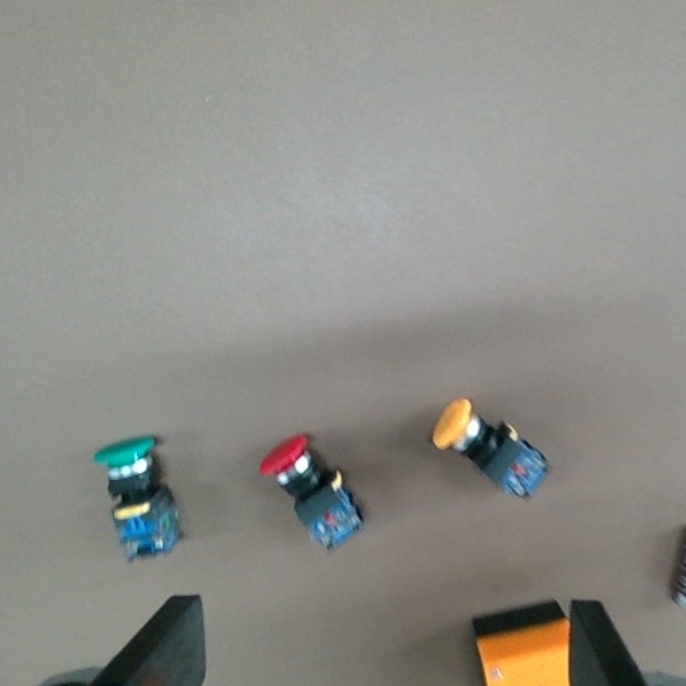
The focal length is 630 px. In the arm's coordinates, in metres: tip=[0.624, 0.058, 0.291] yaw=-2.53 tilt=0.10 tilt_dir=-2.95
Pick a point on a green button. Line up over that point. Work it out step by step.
Green button: pixel (134, 491)
Where the gripper would land: (379, 410)
Gap right in the image ≈ -0.167 m
Gap up in the image ≈ -0.047 m
Image right, in the arm's axes = (cos(yaw), sin(yaw)) = (cos(-2.53), sin(-2.53)) = (-0.819, -0.574)
Image up, in the arm's axes = (-sin(yaw), cos(yaw)) = (0.574, -0.819)
Move = gap right * image right + gap up * image up = -0.167 * (-0.819, -0.574) + (-0.047) * (0.574, -0.819) = (0.110, 0.134) m
Goal = tip + move = (0.624, 0.058) + (0.110, 0.134) = (0.734, 0.192) m
Distance to move = sqrt(0.110^2 + 0.134^2) = 0.173 m
Lined up before moving (within 0.02 m)? 0.173 >= 0.02, so no
